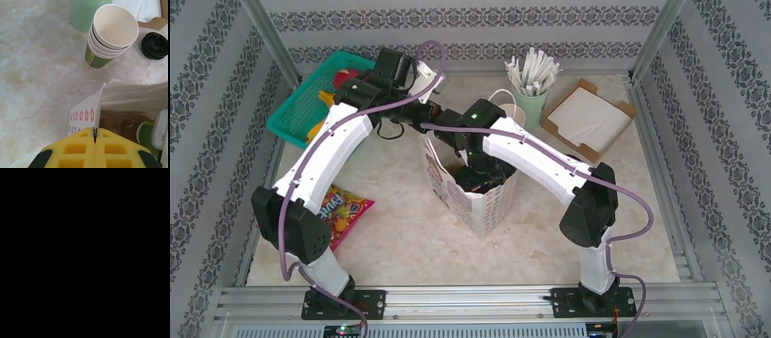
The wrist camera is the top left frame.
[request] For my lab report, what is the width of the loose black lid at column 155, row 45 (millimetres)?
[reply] 87 millimetres
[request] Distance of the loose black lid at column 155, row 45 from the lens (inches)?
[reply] 17.2 inches
